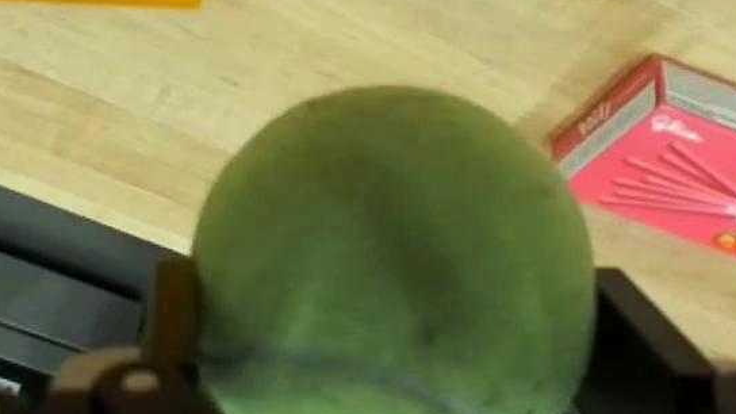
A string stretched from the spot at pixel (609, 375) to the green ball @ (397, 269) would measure 4 cm.
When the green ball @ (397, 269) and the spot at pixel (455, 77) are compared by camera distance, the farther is the spot at pixel (455, 77).
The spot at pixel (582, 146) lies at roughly 37 cm from the camera.
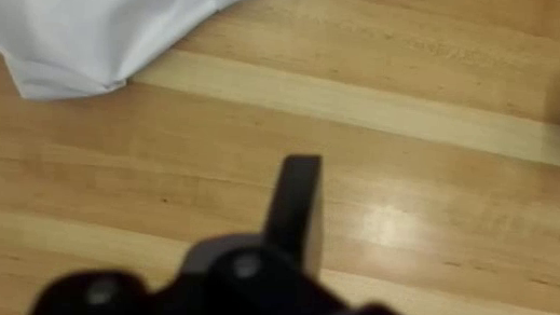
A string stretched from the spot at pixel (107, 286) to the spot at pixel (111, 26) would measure 37 cm.
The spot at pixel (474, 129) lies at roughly 48 cm from the camera.
